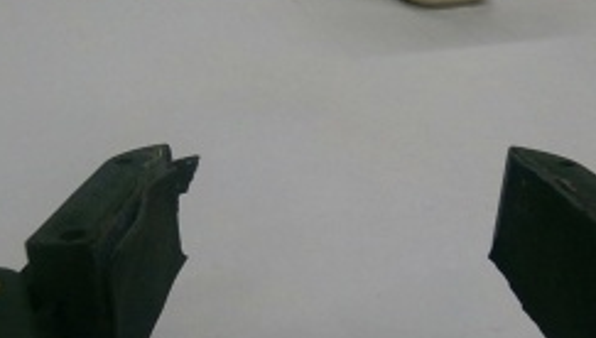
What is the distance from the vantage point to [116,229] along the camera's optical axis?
0.263 ft

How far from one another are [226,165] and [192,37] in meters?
0.103

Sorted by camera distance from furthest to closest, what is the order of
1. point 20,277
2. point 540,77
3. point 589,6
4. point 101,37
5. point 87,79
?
point 589,6 > point 540,77 > point 101,37 > point 87,79 > point 20,277

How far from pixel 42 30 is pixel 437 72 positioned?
20.0 centimetres

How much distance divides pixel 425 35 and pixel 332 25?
5.7cm

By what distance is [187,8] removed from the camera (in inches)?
12.11

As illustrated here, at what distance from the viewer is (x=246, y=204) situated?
191mm

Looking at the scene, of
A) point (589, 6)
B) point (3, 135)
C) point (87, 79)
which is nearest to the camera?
point (3, 135)

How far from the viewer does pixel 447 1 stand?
351mm

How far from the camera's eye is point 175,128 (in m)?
0.220

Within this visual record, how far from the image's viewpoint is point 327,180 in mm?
208

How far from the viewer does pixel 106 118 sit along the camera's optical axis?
0.719 feet

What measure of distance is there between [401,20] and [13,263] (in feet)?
0.851

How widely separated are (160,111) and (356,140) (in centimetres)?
8.4

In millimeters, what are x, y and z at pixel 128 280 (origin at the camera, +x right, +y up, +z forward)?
(-26, -17, 82)

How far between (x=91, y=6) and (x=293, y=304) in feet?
0.701

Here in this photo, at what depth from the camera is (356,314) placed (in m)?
0.160

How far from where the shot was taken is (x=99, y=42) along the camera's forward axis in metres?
0.265

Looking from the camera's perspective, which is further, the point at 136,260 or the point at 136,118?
the point at 136,118

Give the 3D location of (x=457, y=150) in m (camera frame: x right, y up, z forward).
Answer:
(0.071, 0.008, 0.235)

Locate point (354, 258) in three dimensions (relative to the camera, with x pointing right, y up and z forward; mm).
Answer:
(19, -30, 178)

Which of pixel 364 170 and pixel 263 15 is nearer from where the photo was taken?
pixel 364 170
